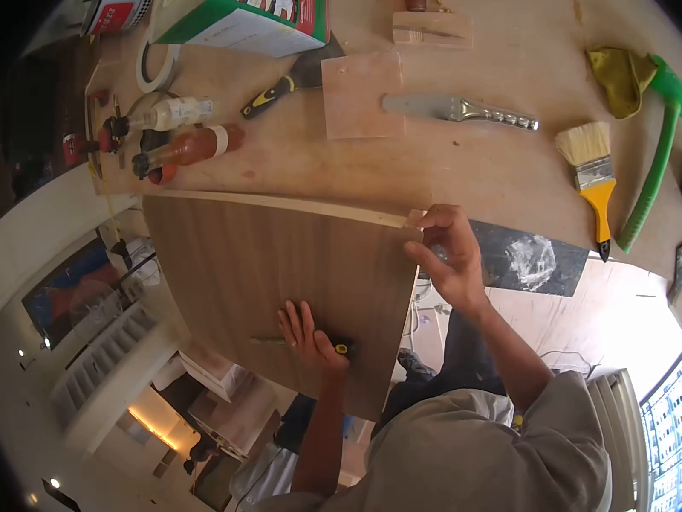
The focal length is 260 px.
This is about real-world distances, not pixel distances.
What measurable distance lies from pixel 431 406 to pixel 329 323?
0.304 meters

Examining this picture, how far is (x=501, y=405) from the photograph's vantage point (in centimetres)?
40.7

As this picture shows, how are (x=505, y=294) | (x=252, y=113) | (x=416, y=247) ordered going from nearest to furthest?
(x=416, y=247)
(x=252, y=113)
(x=505, y=294)

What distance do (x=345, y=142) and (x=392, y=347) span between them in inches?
13.81

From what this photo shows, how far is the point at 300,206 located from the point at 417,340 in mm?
1359

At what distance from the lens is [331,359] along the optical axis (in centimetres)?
44.3

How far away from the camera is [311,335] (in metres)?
0.451

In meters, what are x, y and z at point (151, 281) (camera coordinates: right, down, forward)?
(-2.028, 0.235, 2.231)

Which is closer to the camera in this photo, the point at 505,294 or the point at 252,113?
the point at 252,113

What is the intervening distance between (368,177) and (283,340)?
373 mm

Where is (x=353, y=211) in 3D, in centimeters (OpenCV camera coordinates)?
(1.8, -6.2, 36.2)

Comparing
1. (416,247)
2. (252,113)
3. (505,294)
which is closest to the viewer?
(416,247)

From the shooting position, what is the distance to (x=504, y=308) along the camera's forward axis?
1171 mm

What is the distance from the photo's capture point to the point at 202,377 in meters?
2.044

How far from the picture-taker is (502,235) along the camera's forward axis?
2.064ft

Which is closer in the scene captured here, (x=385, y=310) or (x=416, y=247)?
(x=416, y=247)

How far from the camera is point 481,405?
1.366 ft

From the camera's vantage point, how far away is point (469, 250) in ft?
0.948

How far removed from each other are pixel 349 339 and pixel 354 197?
261mm

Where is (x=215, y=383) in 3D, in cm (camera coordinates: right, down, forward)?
(-118.5, 115.7, 201.4)

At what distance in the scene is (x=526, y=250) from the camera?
2.001 ft

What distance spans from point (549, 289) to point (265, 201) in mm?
821
